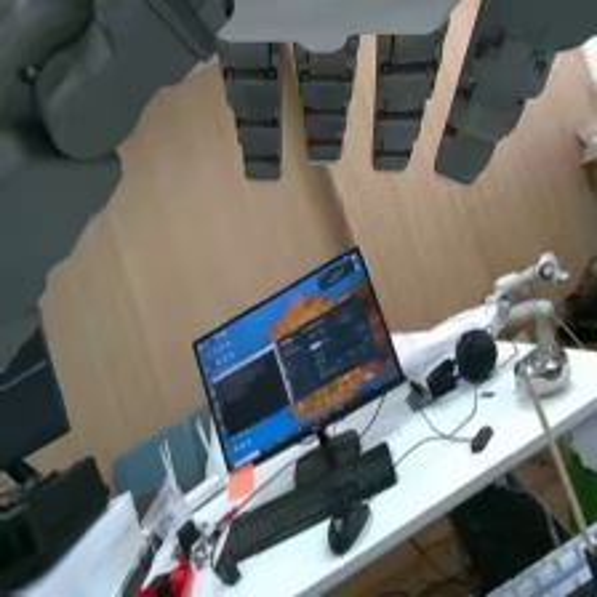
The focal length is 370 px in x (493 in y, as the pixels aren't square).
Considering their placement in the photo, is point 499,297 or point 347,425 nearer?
point 347,425

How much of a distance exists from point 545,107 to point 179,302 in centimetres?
320.3

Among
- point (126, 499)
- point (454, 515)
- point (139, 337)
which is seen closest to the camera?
point (454, 515)

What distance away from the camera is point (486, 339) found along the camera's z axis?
3.332 feet

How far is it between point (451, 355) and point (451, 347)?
20mm

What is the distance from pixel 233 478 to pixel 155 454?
1.659 meters

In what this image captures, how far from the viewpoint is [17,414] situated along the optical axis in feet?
3.362

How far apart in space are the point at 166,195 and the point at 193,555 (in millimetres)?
2257

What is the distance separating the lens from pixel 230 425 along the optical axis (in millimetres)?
1074

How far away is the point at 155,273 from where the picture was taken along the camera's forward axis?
2.733 m

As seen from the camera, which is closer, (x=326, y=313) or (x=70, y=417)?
(x=326, y=313)

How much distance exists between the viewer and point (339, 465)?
964 millimetres

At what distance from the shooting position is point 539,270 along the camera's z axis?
259.8cm

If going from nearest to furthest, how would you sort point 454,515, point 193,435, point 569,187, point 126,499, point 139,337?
point 454,515 < point 126,499 < point 193,435 < point 139,337 < point 569,187

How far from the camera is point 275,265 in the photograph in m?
2.798

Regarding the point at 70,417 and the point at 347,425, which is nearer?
the point at 347,425

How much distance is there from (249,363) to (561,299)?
9.431 ft

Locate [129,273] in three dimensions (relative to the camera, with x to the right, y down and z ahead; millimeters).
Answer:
(-1294, -135, 2720)

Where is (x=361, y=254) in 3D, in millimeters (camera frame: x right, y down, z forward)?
(172, -94, 1076)

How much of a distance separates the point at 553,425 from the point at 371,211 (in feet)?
6.698

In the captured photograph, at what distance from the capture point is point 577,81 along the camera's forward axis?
3.087 m

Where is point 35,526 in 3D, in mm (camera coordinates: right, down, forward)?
(-665, 431, 905)

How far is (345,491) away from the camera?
2.747 feet
